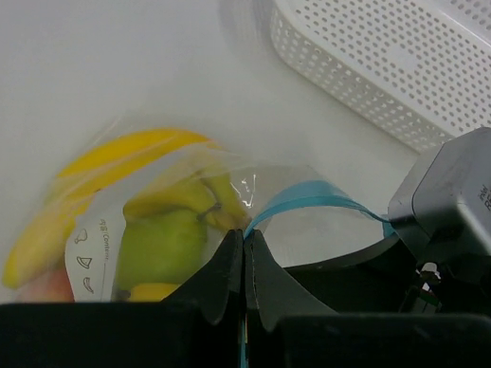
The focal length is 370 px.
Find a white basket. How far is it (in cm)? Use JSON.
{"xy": [427, 48], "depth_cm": 44.3}
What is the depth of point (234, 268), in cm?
10.2
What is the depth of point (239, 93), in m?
0.381
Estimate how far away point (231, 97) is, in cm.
37.9
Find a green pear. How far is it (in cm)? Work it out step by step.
Position in the image: (162, 244)
Opposite edges: (155, 215), (164, 282)
Size in pixels = √((164 - 155)² + (282 - 215)²) = 68 px
Actual size ≈ 4.9 cm
Depth = focal length × actual size / size in pixels = 370 × 4.9 / 68 = 26.7 cm
